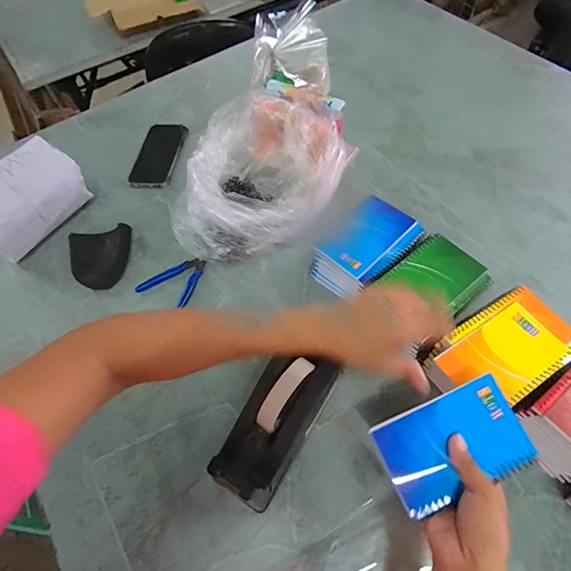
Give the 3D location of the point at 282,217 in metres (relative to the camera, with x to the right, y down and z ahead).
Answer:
(-0.005, -0.099, 0.557)

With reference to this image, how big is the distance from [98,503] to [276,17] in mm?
962

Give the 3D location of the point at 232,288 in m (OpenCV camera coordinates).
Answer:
(-0.085, 0.004, 0.613)

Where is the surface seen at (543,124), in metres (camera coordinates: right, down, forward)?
(0.521, -0.326, 0.771)

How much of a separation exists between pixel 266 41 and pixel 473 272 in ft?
2.305

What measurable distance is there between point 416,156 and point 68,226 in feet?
2.213

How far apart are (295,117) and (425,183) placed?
26.9 cm

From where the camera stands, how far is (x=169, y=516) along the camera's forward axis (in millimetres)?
461

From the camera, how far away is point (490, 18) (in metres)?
1.726

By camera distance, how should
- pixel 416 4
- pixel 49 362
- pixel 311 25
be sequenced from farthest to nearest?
pixel 416 4 → pixel 311 25 → pixel 49 362

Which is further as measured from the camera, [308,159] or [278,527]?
[308,159]

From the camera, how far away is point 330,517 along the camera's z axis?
442 millimetres

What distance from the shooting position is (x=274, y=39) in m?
0.859

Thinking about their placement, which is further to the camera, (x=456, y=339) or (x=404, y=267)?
(x=404, y=267)

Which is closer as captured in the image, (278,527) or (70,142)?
(278,527)

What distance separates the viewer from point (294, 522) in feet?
1.452

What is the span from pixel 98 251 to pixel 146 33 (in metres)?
1.028

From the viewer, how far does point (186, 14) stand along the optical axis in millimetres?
1320

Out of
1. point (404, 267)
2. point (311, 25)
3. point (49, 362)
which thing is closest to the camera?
point (49, 362)

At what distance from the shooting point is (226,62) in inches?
35.71

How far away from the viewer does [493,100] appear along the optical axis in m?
0.832

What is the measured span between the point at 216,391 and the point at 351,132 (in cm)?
54.9

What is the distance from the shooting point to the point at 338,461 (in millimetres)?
467
